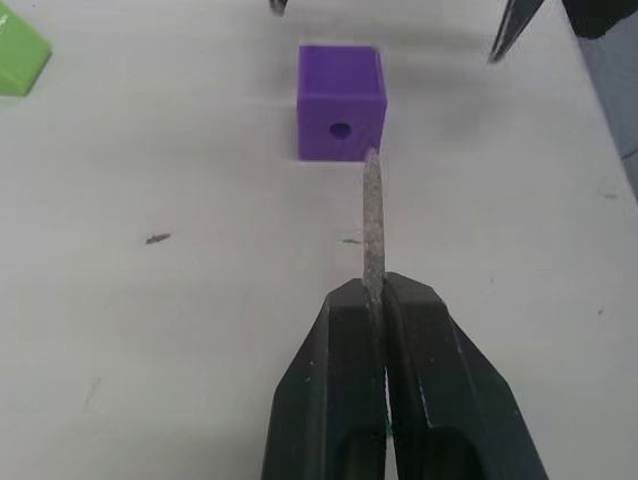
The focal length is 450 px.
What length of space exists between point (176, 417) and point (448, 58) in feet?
0.587

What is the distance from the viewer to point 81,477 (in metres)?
0.102

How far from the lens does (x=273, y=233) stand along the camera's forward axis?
14.1cm

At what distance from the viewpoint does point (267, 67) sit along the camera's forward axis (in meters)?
0.190

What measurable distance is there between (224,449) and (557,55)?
0.699 feet

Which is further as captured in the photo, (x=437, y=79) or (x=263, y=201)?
(x=437, y=79)

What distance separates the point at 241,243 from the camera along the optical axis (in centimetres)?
13.9

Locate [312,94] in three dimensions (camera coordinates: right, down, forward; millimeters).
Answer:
(-2, -46, 140)

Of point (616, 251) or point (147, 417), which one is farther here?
point (616, 251)

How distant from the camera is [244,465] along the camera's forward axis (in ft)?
0.340

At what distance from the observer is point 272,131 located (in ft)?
0.552

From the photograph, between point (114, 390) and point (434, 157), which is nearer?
point (114, 390)

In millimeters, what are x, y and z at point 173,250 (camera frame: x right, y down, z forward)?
(-44, 3, 137)

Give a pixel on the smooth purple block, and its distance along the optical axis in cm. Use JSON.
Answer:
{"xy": [342, 116], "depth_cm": 14.5}

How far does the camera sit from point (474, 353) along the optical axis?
6.9 centimetres

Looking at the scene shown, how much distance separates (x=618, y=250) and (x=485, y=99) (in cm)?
8.0

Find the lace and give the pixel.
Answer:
[370, 213]

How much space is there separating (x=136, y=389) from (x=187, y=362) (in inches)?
0.54

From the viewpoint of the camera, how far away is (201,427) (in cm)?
10.8
